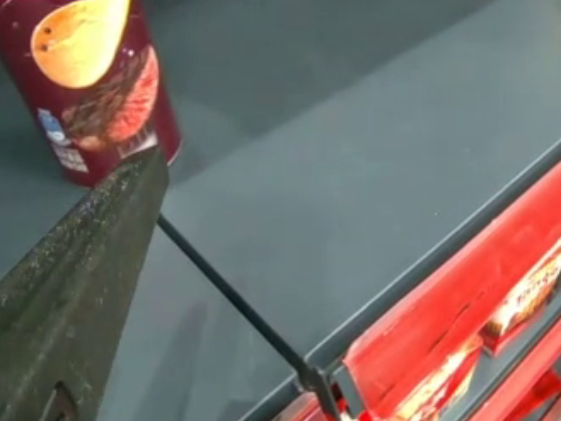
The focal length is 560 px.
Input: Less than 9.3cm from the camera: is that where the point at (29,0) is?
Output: No.
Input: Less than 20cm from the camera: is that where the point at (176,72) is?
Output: No.
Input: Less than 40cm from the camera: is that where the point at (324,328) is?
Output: Yes.
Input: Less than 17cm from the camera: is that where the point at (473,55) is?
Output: No.
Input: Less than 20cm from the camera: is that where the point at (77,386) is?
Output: Yes.
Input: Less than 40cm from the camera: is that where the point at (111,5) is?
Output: Yes.
